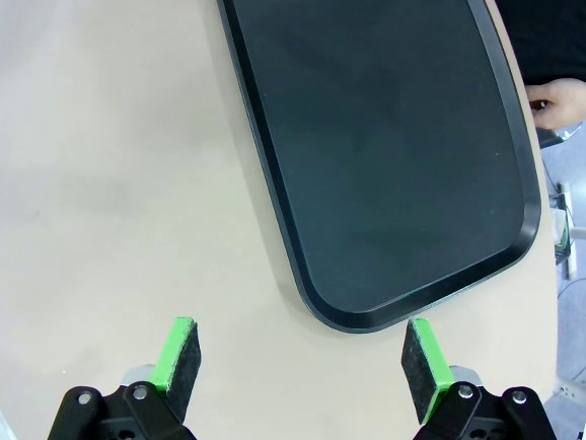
Can you tell how far the point at (97, 146) is from the camera (millimeters)? Roughly is fine. Just the number.
Answer: 241
Estimate the distance between the camera and the point at (165, 436). Use millimeters. Roughly is fine. Just the number.
Answer: 73
Distance from camera to the point at (480, 339) minus distance to the point at (285, 169): what is it (millimeters)? Roughly is fine. Just the number.
Answer: 54
Estimate the camera's range to the point at (235, 351). Use millimeters. Roughly is fine. Just the number.
Answer: 271
What's the depth to the point at (10, 288) (millimeters)? Roughly is fine. Just the number.
Answer: 228
Depth of the point at (155, 67) from the viewer (millimeters)? Roughly is fine. Just the number.
Answer: 246
Between the point at (97, 146) and the point at (480, 339), what's the distance (millimeters)? Roughly is fine. Just the number.
Answer: 386
